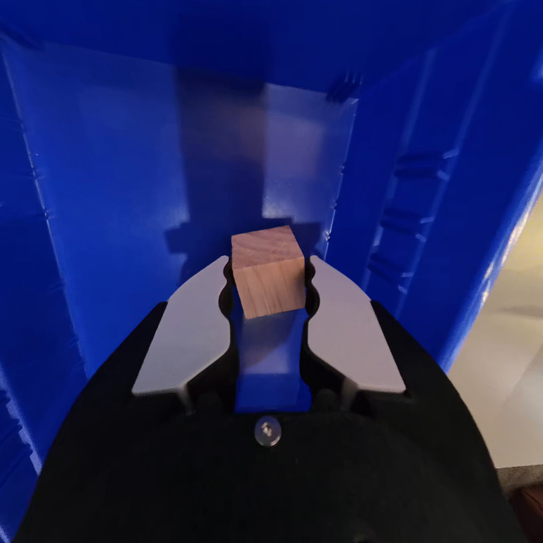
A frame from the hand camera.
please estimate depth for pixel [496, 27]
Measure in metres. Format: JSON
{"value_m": 0.069}
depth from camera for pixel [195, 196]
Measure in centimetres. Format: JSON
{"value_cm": 14.5}
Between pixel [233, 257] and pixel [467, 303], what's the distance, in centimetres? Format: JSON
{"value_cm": 10.0}
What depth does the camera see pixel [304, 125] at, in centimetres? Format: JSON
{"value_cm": 13.7}
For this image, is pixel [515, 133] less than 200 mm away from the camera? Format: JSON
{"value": true}
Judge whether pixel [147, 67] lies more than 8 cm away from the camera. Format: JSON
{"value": true}
